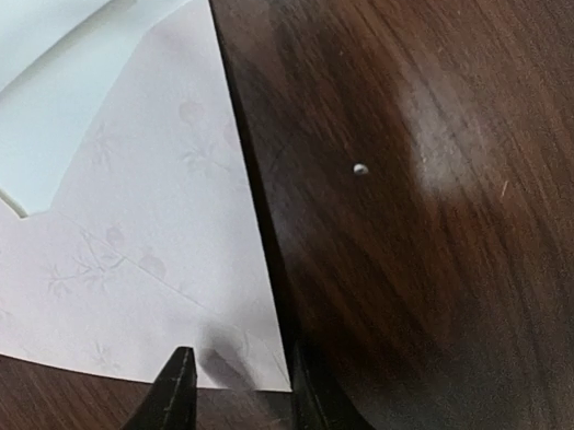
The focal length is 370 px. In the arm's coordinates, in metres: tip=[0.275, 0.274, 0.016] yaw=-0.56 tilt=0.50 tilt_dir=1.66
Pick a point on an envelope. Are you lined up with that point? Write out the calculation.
Envelope: pixel (94, 184)
Spot straight below the gripper: (250, 353)
Offset right in the image ≈ -0.050 m
Offset up in the image ≈ 0.050 m
Image right, in the arm's axes = (cos(yaw), sin(yaw)) = (cos(-0.56), sin(-0.56)) = (0.847, -0.531)
Image up, in the arm's axes = (-sin(yaw), cos(yaw)) = (0.531, 0.847)
Move = offset right * image right + offset up * image up = -0.050 * (0.847, -0.531) + 0.050 * (0.531, 0.847) = (-0.016, 0.069) m
Goal = tip + move = (0.275, 0.274) + (-0.016, 0.069) = (0.259, 0.343) m
Length of the move = sqrt((-0.016)^2 + 0.069^2) = 0.071 m
Lined up (within 0.02 m)? 0.071 >= 0.02, so no
